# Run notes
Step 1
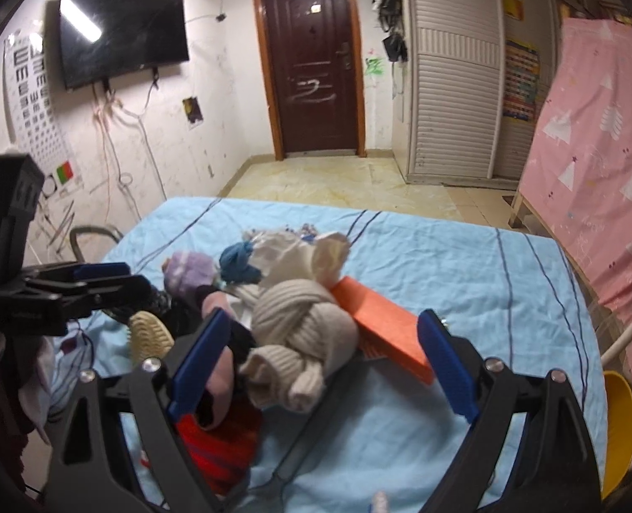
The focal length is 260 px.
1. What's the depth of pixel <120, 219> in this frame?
919 mm.
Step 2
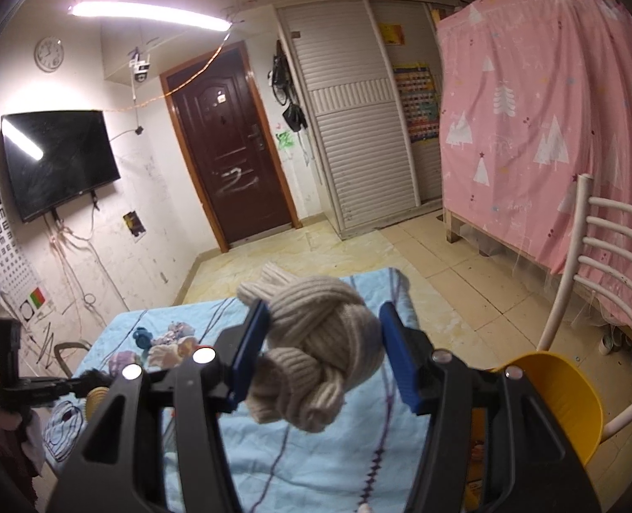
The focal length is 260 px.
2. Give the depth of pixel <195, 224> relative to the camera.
2483 mm.
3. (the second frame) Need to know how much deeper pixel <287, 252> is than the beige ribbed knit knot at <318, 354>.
2136 mm.
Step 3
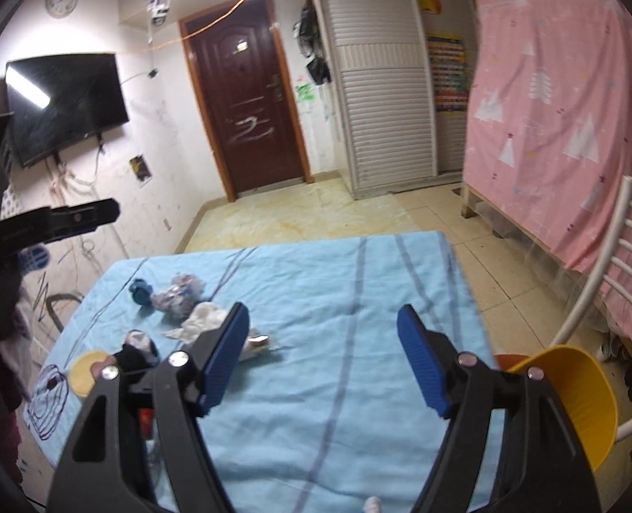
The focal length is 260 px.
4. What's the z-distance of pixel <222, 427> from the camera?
155 mm.
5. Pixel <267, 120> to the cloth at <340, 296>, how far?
2375 mm.
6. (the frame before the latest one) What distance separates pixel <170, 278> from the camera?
1917 mm.
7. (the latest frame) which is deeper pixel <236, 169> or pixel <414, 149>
Pixel <236, 169>.
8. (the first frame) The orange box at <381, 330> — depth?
140 mm.
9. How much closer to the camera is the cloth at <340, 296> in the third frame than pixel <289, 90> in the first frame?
1785 mm.
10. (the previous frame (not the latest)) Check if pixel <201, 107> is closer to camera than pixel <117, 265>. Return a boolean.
False
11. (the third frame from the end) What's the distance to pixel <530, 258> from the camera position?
203 mm.
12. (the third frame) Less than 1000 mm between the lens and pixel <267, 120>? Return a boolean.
False
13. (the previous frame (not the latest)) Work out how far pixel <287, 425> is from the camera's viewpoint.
188 mm.
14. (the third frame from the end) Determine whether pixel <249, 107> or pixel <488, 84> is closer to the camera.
Pixel <488, 84>.
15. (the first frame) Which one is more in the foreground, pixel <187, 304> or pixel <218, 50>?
Pixel <187, 304>.
